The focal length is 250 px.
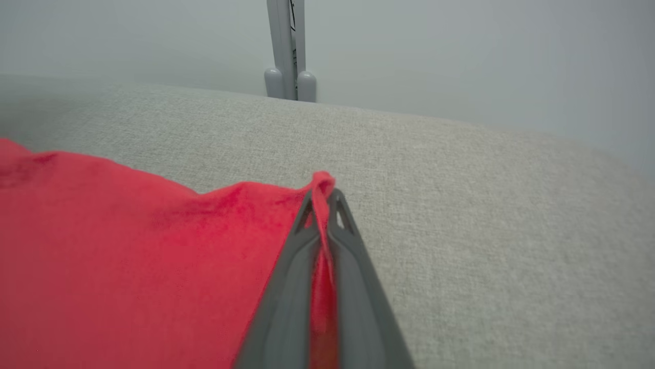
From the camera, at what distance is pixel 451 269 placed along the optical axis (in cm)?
14.3

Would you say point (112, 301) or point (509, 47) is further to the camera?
point (509, 47)

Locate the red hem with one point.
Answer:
(322, 182)

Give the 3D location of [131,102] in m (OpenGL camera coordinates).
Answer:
(-0.189, 0.077, -0.238)

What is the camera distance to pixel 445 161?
20.1 centimetres

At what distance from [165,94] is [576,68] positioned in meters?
0.608

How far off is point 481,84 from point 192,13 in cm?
54.1

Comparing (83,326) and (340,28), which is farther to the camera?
(340,28)

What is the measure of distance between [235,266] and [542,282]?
0.174 metres

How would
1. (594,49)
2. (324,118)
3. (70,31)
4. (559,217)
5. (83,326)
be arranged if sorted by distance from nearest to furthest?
(83,326), (559,217), (324,118), (594,49), (70,31)

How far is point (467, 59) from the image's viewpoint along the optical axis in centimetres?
42.2

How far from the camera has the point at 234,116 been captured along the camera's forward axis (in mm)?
231

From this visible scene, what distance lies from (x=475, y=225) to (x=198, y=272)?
0.168m

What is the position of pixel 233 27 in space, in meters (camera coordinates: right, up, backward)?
(-0.169, 0.281, -0.451)

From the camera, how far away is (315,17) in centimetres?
41.6

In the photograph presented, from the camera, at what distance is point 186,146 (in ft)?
0.643

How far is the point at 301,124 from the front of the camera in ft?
0.749

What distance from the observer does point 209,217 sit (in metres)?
0.143
